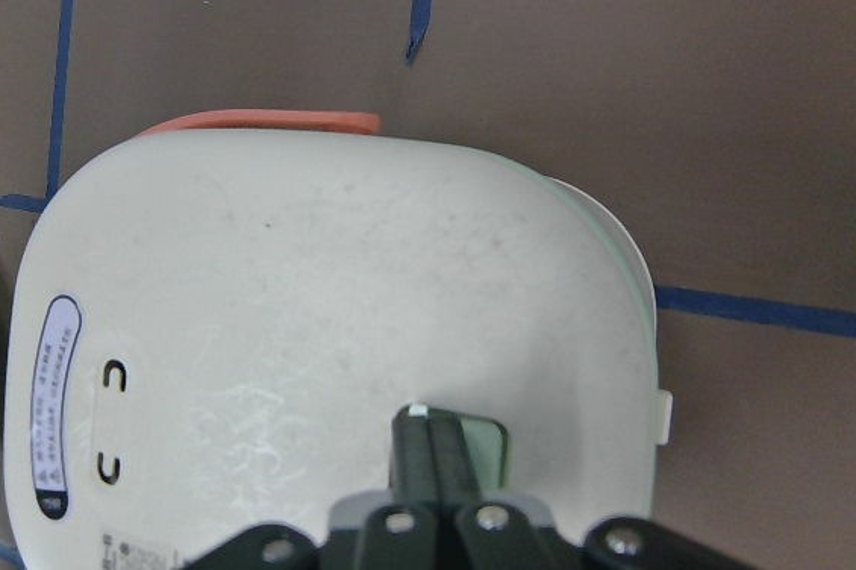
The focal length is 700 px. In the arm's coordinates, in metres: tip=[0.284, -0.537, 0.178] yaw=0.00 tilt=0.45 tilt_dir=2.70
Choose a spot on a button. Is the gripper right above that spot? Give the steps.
Button: pixel (487, 440)
Where the gripper would land: (561, 354)
Offset right in the picture ≈ 0.016 m (measured parallel to the ground, though from here the point appears left of the landing spot)
Offset up in the picture ≈ 0.006 m (measured parallel to the ground, though from here the point appears below the landing spot)
Picture right, in the arm's axes = (cos(yaw), sin(yaw)) = (cos(0.00), sin(0.00)) = (1.000, 0.000)
Picture up, in the arm's axes = (-sin(yaw), cos(yaw)) = (0.000, 1.000)
Move = offset right * picture right + offset up * picture up = 0.016 * (1.000, 0.000) + 0.006 * (0.000, 1.000) = (0.016, 0.006) m
Goal = tip + move = (0.284, -0.537) + (0.016, 0.006) = (0.300, -0.531) m
Length of the move = sqrt(0.016^2 + 0.006^2) = 0.017 m
Lined up (within 0.02 m)? 0.017 < 0.02, so yes
